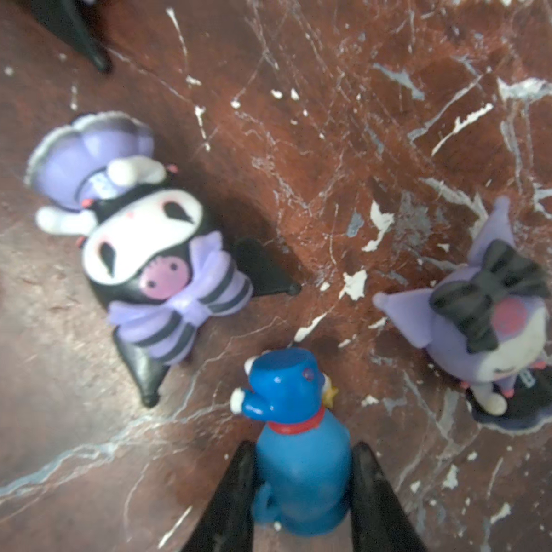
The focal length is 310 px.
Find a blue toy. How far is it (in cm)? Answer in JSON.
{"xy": [302, 447], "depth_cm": 8.1}
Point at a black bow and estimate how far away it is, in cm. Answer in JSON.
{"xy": [511, 274], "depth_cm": 8.7}
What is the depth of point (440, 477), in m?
0.122
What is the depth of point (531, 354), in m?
0.090
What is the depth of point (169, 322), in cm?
7.2
